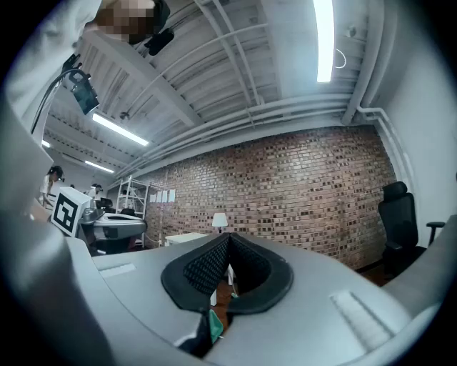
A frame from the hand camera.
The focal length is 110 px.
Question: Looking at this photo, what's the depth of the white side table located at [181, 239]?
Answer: approximately 1313 mm

